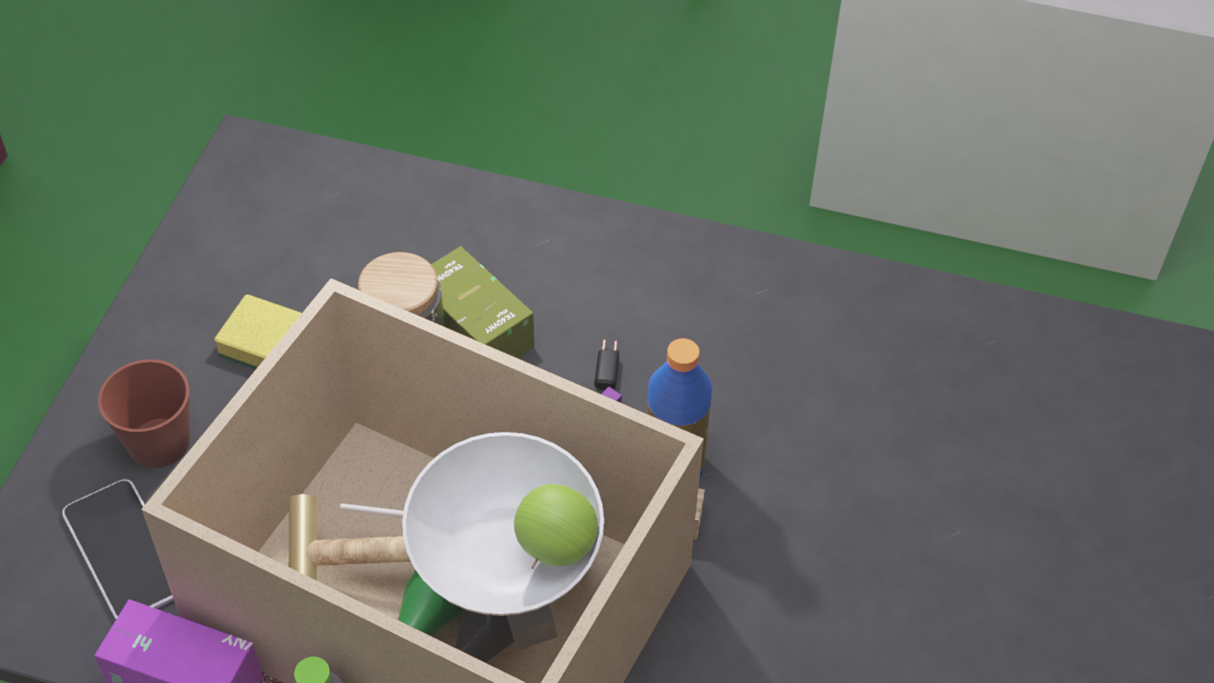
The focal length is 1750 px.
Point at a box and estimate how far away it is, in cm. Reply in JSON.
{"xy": [483, 305], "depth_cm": 188.1}
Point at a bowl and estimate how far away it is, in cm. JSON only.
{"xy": [480, 523], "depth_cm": 161.9}
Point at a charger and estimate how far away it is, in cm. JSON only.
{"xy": [607, 368], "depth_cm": 188.6}
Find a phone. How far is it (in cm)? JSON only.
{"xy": [119, 546], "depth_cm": 175.0}
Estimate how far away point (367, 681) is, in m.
1.56
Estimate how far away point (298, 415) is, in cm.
171.7
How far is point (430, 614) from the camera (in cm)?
166.0
